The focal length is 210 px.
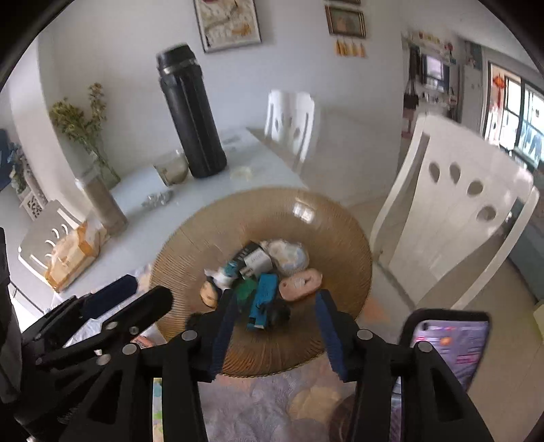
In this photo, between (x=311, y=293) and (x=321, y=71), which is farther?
(x=321, y=71)

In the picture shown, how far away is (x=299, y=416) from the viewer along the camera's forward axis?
16.2 centimetres

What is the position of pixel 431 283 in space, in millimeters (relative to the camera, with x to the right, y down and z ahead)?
(431, 115, 447)

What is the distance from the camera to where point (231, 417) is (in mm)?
168

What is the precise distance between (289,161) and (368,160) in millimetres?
886

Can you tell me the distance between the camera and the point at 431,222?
41.6 centimetres

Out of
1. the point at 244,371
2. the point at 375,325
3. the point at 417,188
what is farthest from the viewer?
the point at 417,188

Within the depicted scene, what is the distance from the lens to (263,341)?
0.210 metres

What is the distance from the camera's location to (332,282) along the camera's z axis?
0.252 metres

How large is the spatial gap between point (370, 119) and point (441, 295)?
116.3 centimetres

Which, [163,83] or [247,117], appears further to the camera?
[247,117]

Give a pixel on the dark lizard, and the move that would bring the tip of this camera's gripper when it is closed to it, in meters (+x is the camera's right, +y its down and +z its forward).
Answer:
[277, 313], offset (0.003, 0.045, 0.099)

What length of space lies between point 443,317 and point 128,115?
1081 mm

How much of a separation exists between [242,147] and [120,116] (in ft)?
1.974

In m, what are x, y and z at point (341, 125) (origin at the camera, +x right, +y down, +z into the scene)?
(0.388, -0.668, 1.035)

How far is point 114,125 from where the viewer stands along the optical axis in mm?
613

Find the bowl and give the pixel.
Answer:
(340, 235)

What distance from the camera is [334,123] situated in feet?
3.319

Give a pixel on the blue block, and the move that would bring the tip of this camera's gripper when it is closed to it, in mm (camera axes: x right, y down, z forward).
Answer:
[264, 299], offset (-13, 35, 123)

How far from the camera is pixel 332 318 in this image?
0.277 ft
